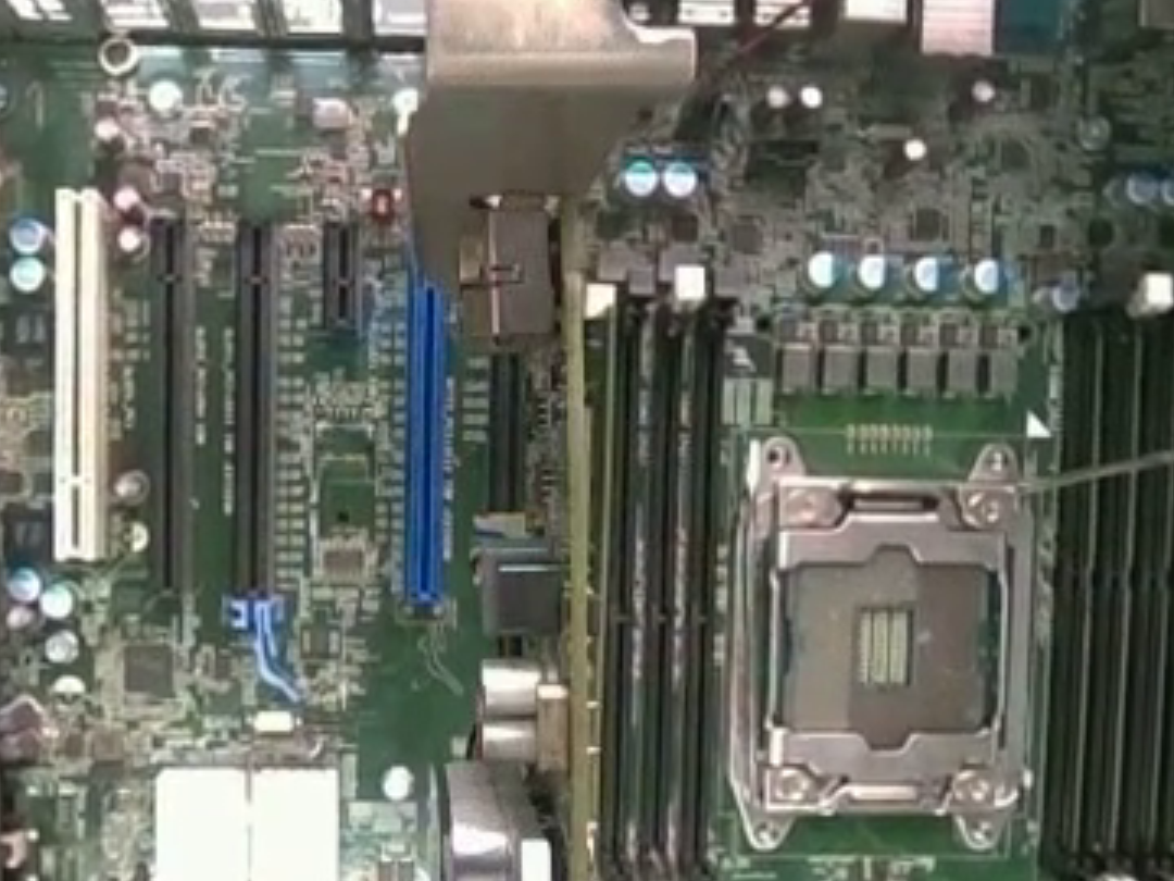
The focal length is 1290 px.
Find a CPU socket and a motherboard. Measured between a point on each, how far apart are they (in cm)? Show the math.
CPU socket: pixel (882, 588), depth ≈ 32.0 cm
Motherboard: pixel (911, 295), depth ≈ 31.7 cm
Offset in the image plane ≈ 7.3 cm
Depth offset = 32.0 - 31.7 = 0.3 cm
Total distance = sqrt(offset in the image plane^2 + depth offset^2) = sqrt(7.3^2 + 0.3^2) = 7.3 cm
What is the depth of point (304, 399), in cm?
31.3
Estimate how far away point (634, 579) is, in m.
0.317
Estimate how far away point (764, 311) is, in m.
0.317
